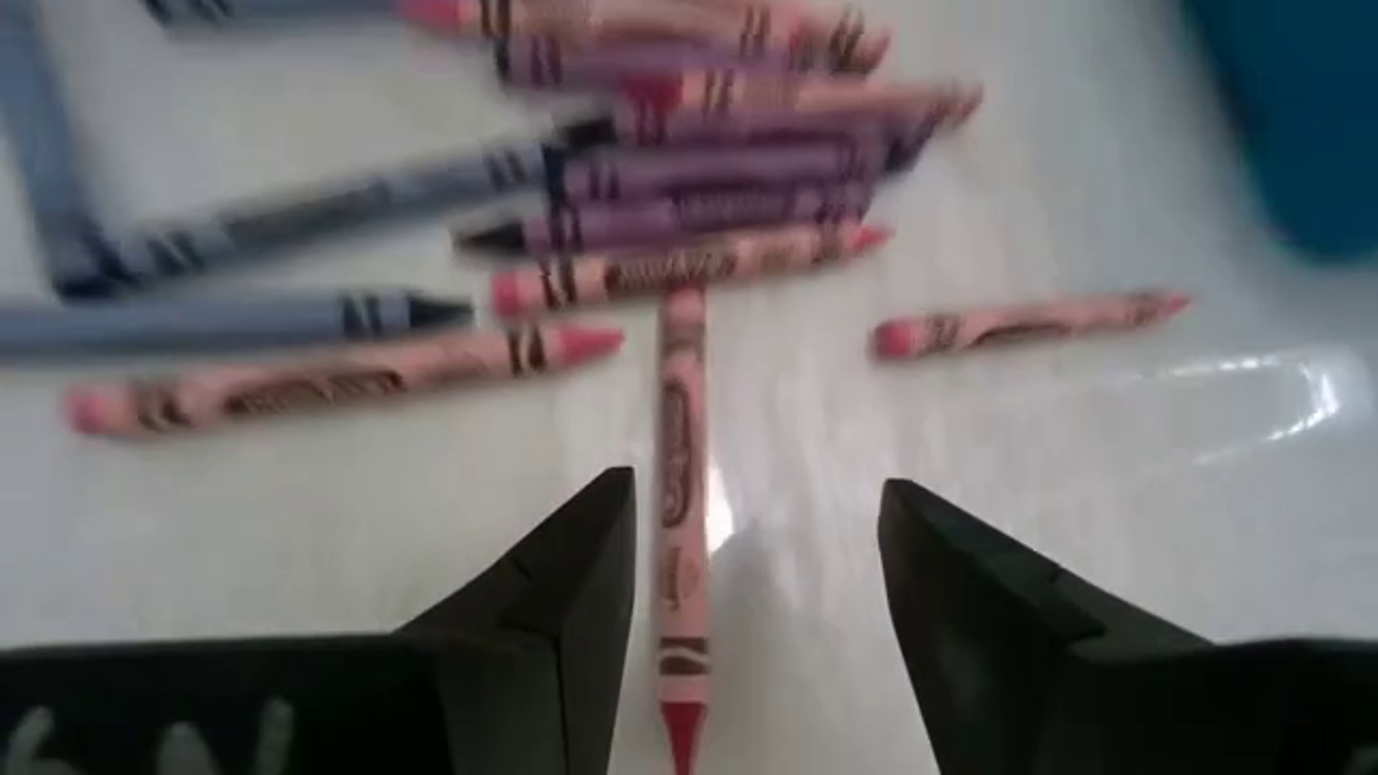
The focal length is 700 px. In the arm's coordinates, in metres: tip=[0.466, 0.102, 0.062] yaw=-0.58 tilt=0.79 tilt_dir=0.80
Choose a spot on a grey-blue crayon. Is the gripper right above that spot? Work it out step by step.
Grey-blue crayon: pixel (265, 321)
Going straight down, the gripper lands at: (727, 539)
Error right in the image ~ -0.083 m
Error up in the image ~ 0.030 m
Image right, in the arm's axes = (cos(yaw), sin(yaw)) = (cos(-0.58), sin(-0.58)) = (0.836, -0.548)
Image up, in the arm's axes = (-sin(yaw), cos(yaw)) = (0.548, 0.836)
Move = error right * image right + error up * image up = -0.083 * (0.836, -0.548) + 0.030 * (0.548, 0.836) = (-0.053, 0.071) m
Target = tip + move = (0.466, 0.102) + (-0.053, 0.071) = (0.413, 0.173) m
Distance to move = sqrt((-0.053)**2 + 0.071**2) = 0.089 m
Lined up (within 0.02 m)? 0.089 >= 0.02, so no
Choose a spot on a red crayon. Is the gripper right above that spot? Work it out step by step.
Red crayon: pixel (681, 655)
Going straight down, the gripper lands at: (727, 539)
Error right in the image ~ -0.009 m
Error up in the image ~ -0.020 m
Image right, in the arm's axes = (cos(yaw), sin(yaw)) = (cos(-0.58), sin(-0.58)) = (0.836, -0.548)
Image up, in the arm's axes = (-sin(yaw), cos(yaw)) = (0.548, 0.836)
Move = error right * image right + error up * image up = -0.009 * (0.836, -0.548) + (-0.020) * (0.548, 0.836) = (-0.018, -0.012) m
Target = tip + move = (0.466, 0.102) + (-0.018, -0.012) = (0.448, 0.090) m
Distance to move = sqrt((-0.018)**2 + (-0.012)**2) = 0.022 m
Lined up (within 0.02 m)? 0.022 >= 0.02, so no
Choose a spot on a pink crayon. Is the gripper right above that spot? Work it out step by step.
Pink crayon: pixel (944, 332)
Going straight down, the gripper lands at: (727, 539)
Error right in the image ~ 0.051 m
Error up in the image ~ 0.049 m
Image right, in the arm's axes = (cos(yaw), sin(yaw)) = (cos(-0.58), sin(-0.58)) = (0.836, -0.548)
Image up, in the arm's axes = (-sin(yaw), cos(yaw)) = (0.548, 0.836)
Move = error right * image right + error up * image up = 0.051 * (0.836, -0.548) + 0.049 * (0.548, 0.836) = (0.069, 0.013) m
Target = tip + move = (0.466, 0.102) + (0.069, 0.013) = (0.535, 0.115) m
Distance to move = sqrt(0.069**2 + 0.013**2) = 0.070 m
Lined up (within 0.02 m)? 0.070 >= 0.02, so no
